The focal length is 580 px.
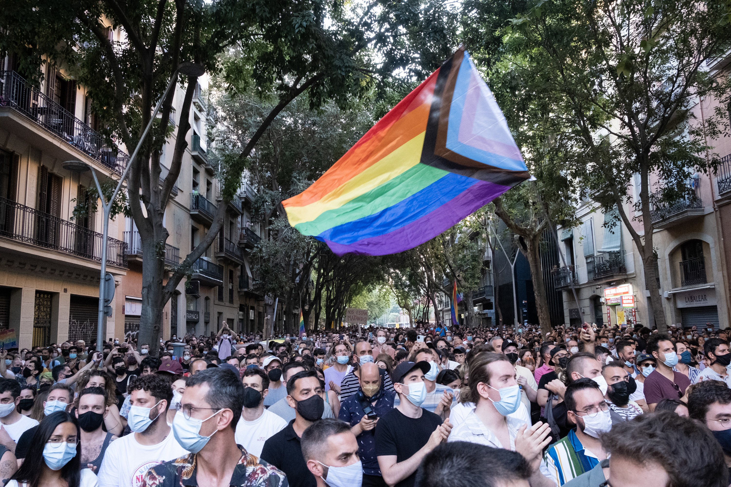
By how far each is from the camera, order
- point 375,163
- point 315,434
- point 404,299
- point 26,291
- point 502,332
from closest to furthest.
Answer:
point 315,434 → point 375,163 → point 26,291 → point 502,332 → point 404,299

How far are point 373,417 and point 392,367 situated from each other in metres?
2.81

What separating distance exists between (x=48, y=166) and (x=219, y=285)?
59.1 ft

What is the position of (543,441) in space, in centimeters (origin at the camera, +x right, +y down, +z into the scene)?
(87, 96, 284)

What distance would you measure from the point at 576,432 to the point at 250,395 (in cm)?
259

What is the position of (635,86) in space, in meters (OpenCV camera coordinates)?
(6.03, -3.51, 13.05)

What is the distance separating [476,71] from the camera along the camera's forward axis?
621cm

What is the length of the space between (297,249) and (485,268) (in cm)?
2095

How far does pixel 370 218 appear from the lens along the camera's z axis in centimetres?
659

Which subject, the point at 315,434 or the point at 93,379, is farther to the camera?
the point at 93,379

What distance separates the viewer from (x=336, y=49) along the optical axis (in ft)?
37.4

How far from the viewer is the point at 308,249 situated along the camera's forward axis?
2880 centimetres

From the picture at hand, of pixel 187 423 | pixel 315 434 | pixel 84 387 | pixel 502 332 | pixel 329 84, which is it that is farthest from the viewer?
pixel 502 332

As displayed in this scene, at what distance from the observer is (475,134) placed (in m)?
6.08

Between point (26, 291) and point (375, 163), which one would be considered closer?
point (375, 163)

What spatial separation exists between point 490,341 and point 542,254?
2909cm

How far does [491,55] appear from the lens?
12.6 m

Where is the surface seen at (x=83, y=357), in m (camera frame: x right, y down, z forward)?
(-6.08, 2.46, 12.61)

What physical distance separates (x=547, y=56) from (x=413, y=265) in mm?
26960

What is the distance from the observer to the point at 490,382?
3738mm

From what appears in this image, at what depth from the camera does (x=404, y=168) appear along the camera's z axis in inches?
260

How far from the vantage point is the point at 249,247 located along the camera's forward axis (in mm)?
40406

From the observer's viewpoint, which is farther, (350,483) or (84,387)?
(84,387)
